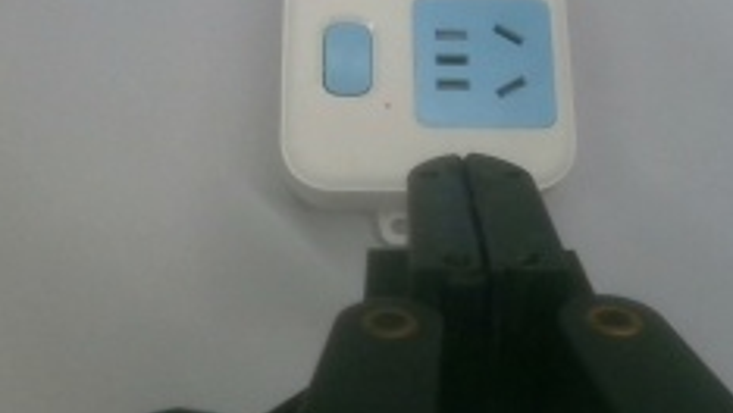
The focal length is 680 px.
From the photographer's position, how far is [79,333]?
6.96 inches

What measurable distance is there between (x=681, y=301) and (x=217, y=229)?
127mm

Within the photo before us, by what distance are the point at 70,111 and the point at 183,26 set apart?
38 mm

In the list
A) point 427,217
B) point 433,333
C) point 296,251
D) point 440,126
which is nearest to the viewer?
point 433,333

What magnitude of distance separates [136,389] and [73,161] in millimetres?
62

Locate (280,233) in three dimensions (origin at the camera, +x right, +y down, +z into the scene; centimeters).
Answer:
(-2.2, 0.7, 18.3)

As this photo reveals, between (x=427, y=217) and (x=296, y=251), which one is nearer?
(x=427, y=217)

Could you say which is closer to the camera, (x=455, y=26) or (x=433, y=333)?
(x=433, y=333)

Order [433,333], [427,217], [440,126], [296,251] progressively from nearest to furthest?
[433,333] → [427,217] → [440,126] → [296,251]

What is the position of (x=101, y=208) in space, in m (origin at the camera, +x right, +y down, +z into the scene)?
(-0.069, 0.000, 0.183)

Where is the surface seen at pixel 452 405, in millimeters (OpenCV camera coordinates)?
(10, 24, 83)

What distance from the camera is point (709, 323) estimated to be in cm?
18.4

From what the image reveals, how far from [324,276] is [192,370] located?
0.04m

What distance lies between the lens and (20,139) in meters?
0.18

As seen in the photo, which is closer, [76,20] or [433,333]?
[433,333]

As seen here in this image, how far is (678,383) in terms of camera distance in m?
0.06

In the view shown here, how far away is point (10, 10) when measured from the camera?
0.19m

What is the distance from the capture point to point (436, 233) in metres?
0.09

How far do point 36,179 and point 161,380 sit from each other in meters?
0.06

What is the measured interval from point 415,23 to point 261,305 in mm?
82

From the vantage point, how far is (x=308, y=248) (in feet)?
0.60

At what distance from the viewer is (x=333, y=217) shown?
0.606 ft

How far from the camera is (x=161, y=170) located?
18.5cm
